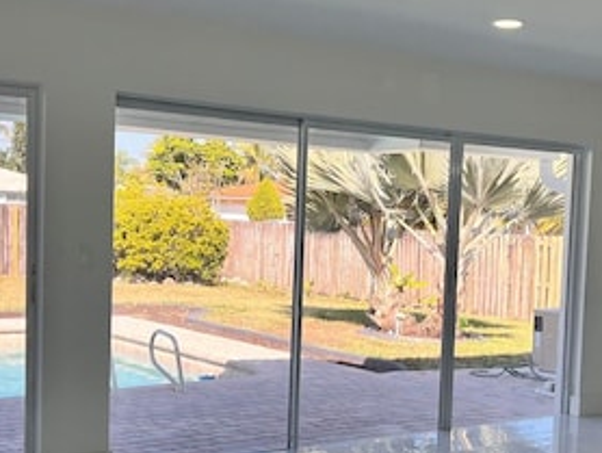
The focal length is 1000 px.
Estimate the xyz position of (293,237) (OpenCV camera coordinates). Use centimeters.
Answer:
(-4, 7, 607)

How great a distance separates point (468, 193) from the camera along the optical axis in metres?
6.94

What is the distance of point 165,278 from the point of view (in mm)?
5754

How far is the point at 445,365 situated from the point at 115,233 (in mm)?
2580

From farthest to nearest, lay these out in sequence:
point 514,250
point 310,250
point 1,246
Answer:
point 514,250 → point 310,250 → point 1,246

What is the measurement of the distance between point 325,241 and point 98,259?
155cm

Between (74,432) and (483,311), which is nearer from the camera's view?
(74,432)

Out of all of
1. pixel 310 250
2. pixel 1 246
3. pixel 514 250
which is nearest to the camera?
pixel 1 246

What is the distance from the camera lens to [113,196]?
535 cm

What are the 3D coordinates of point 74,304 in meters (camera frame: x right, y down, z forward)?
(-1.17, 0.41, 5.24)

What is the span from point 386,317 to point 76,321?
2287 millimetres

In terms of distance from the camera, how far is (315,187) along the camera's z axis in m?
6.20

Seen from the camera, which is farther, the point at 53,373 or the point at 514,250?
the point at 514,250

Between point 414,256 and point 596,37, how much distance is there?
78.0 inches

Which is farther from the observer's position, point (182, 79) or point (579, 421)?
point (579, 421)

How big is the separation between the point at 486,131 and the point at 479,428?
81.1 inches

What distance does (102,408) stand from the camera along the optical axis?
5.36 metres

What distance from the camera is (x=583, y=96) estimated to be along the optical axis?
7196mm

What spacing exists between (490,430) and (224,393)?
1929 mm

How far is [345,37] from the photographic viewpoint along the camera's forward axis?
19.0ft

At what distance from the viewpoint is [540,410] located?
741 cm

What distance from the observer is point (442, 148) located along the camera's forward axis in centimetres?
677

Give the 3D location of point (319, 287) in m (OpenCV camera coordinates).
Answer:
(0.12, 0.38, 6.22)
